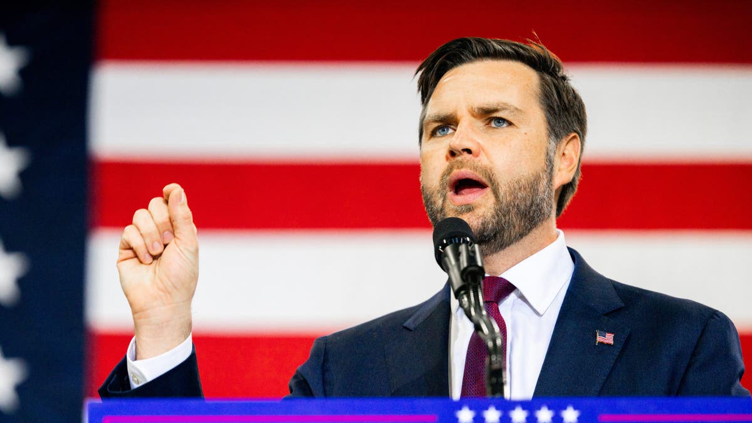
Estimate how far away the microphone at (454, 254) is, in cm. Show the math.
Edge pixels: (442, 219), (476, 288)
Physical size across the view ≈ 7.4 cm
Size in pixels = √((476 - 442)² + (288 - 219)²) = 77 px
Focal length ≈ 7170 px
Distance = focal length · physical size / size in pixels = 7170 · 7.4 / 77 = 689.1 cm
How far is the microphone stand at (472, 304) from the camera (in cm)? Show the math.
Edge pixels: (449, 243), (503, 396)
Physical size across the view ≈ 15.5 cm
Size in pixels = √((503 - 449)² + (396 - 243)²) = 162 px
Distance = focal length · physical size / size in pixels = 7170 · 15.5 / 162 = 686.0 cm
